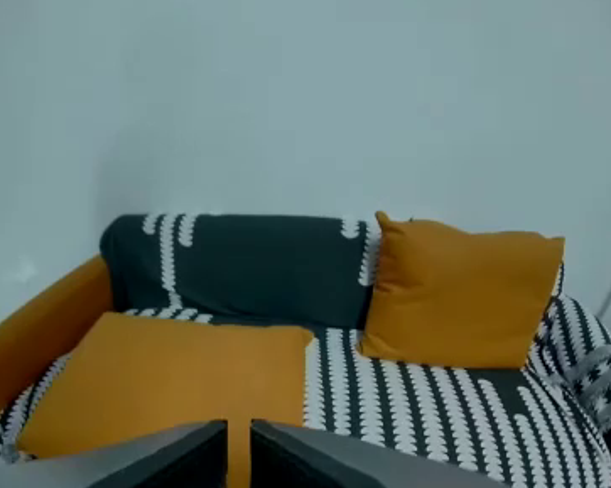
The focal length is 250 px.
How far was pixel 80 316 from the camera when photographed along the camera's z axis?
0.51 meters

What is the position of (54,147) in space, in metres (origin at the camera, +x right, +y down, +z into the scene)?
(-0.834, -0.393, 0.616)

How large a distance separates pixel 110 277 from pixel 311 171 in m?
0.69

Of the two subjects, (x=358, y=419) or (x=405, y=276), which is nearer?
(x=358, y=419)

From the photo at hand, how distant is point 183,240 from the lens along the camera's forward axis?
0.67m

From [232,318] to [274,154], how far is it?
1.530 feet

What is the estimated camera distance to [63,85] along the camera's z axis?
0.55m

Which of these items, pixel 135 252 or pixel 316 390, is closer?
pixel 316 390

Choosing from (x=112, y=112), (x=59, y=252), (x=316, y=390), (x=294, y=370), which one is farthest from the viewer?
(x=59, y=252)

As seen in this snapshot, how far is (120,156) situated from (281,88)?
0.51 meters

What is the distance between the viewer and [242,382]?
33.8 centimetres

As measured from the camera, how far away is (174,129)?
63.6 centimetres

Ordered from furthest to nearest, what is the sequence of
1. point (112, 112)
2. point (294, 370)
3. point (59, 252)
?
point (59, 252), point (112, 112), point (294, 370)

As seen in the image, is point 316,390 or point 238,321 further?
point 238,321

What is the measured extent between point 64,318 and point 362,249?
0.82 meters

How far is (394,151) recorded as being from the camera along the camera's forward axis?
66.3cm

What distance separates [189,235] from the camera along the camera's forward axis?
2.214 ft

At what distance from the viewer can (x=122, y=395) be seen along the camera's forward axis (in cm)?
27.6

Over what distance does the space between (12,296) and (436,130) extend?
1.76 metres

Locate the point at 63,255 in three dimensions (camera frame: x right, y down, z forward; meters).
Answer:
(-0.990, 0.006, 0.761)

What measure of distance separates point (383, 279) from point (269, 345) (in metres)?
0.30

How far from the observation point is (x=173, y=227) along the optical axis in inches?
26.68

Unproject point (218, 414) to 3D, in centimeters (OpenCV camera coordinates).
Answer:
(-10.9, 23.2, 28.4)
